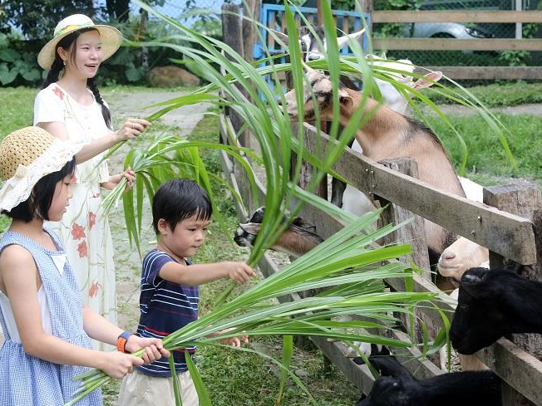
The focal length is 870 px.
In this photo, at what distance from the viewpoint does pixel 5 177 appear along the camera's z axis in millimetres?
2708

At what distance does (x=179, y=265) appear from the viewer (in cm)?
308

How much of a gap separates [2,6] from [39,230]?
596 inches

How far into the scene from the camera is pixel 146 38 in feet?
52.6

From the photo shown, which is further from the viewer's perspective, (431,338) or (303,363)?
(303,363)

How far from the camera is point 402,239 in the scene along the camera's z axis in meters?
3.62

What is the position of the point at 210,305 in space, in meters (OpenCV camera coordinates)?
(-0.41, 0.70, 5.87)

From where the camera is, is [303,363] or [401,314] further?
[303,363]

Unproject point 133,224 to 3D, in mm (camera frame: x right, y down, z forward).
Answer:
(-641, 101, 4030)

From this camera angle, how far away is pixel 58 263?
273cm

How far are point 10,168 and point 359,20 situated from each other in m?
11.1

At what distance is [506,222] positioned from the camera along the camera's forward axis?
8.51 feet

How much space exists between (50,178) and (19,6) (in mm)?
15242

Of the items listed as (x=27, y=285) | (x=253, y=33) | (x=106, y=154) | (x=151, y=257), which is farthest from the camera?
(x=253, y=33)

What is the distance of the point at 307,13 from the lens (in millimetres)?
13242

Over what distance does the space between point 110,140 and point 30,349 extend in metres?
1.39

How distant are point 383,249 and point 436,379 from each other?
75cm

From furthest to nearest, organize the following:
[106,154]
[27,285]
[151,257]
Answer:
[106,154] > [151,257] > [27,285]

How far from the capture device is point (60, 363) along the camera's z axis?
261 cm

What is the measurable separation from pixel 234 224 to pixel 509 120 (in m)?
4.77

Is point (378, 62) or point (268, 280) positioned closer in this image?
point (268, 280)

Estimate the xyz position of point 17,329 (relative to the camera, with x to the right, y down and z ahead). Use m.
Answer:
(-0.78, 0.39, 2.66)

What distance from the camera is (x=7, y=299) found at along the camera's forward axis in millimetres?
2657
